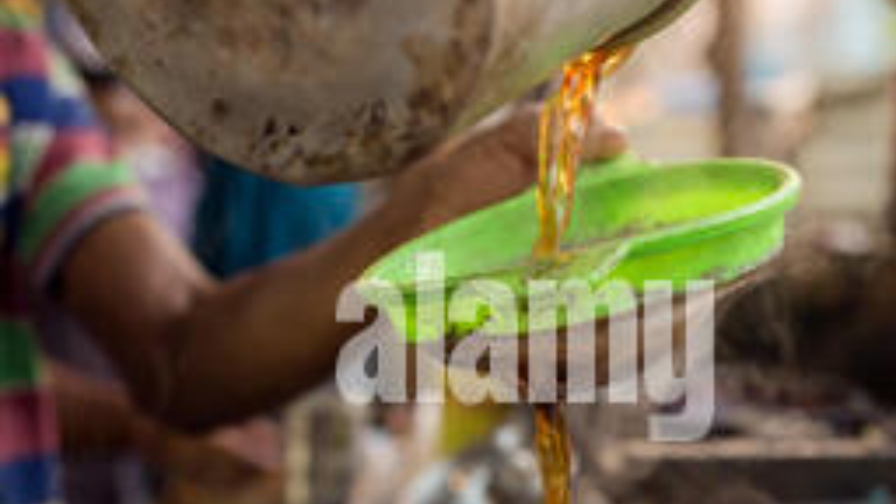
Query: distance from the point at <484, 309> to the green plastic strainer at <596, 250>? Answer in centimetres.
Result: 6.6
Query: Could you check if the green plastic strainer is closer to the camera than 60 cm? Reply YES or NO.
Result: NO
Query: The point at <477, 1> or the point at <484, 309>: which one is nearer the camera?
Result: point at <477, 1>
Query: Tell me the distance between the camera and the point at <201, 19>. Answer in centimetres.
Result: 59.8
